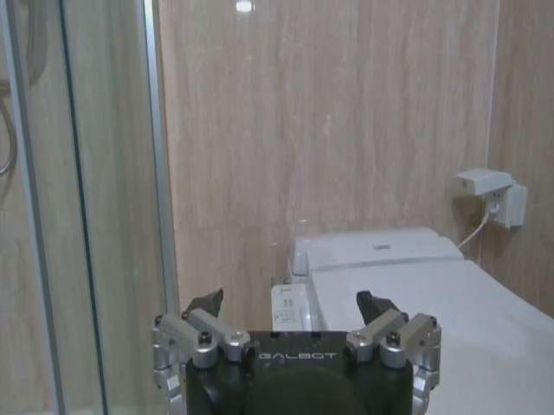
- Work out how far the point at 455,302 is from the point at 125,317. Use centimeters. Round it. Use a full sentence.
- The straight-line distance between the point at 455,302 and the point at 125,317 is 77 cm.
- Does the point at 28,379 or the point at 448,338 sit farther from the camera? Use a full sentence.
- Seen from the camera, of the point at 28,379 and the point at 448,338 the further one is the point at 28,379.
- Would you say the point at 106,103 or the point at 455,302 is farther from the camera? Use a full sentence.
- Between the point at 106,103 and the point at 455,302, the greater distance from the camera belongs to the point at 106,103.
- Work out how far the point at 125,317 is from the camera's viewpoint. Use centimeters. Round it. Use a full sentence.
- The point at 125,317 appears at a camera distance of 73 cm.
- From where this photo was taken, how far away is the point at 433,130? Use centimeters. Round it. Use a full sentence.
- From the viewpoint of this photo, the point at 433,130 is 90 cm away.
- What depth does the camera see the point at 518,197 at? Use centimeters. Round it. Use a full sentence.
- From where the picture was taken, the point at 518,197 is about 80 cm away.
